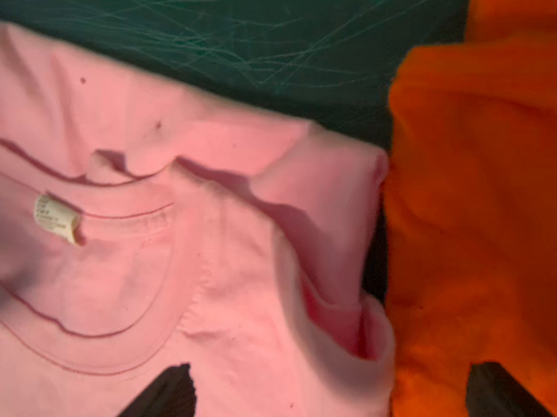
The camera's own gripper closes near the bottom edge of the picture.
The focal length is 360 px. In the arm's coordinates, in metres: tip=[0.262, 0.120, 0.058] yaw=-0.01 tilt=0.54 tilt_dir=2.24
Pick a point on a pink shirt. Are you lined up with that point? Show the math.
Pink shirt: at (212, 272)
Going straight down, the gripper lands at: (340, 372)
Offset right in the picture: about -0.067 m
Offset up in the picture: about 0.016 m
Picture right, in the arm's axes = (cos(yaw), sin(yaw)) = (cos(-0.01), sin(-0.01)) = (1.000, -0.010)
Picture up, in the arm's axes = (-sin(yaw), cos(yaw)) = (0.010, 1.000)
Move = offset right * picture right + offset up * picture up = -0.067 * (1.000, -0.010) + 0.016 * (0.010, 1.000) = (-0.067, 0.017) m
Goal = tip + move = (0.262, 0.120) + (-0.067, 0.017) = (0.195, 0.137) m
Length of the move = sqrt((-0.067)^2 + 0.017^2) = 0.069 m
Lined up (within 0.02 m)? 0.069 >= 0.02, so no
